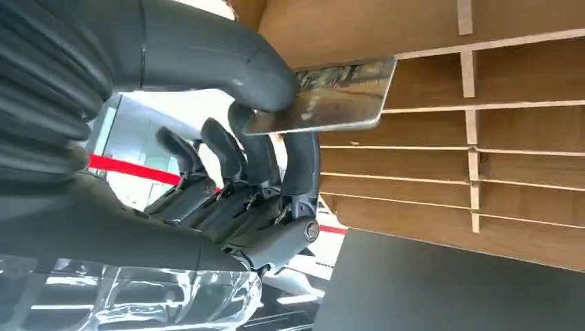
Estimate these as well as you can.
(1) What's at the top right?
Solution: wooden shelving
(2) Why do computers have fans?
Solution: Fans move air over the hot parts to keep them from overheating.
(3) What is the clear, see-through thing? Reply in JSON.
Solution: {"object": "transparent plastic piece"}
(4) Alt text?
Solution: A black robotic hand holds a flat, shiny item near a wooden unit with compartments.
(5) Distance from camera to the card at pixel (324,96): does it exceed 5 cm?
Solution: yes
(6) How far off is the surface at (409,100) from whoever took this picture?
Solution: 12.9 cm from the camera.
